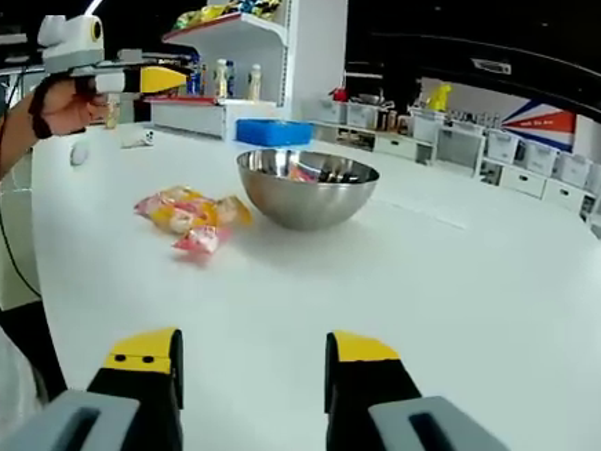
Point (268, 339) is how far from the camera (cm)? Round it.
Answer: Approximately 22 cm.
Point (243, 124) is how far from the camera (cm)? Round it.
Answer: Approximately 107 cm.
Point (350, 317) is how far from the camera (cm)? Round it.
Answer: Approximately 25 cm.
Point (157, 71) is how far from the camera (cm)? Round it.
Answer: Approximately 24 cm.
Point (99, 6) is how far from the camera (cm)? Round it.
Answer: Approximately 285 cm.
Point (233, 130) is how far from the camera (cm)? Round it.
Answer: Approximately 109 cm.
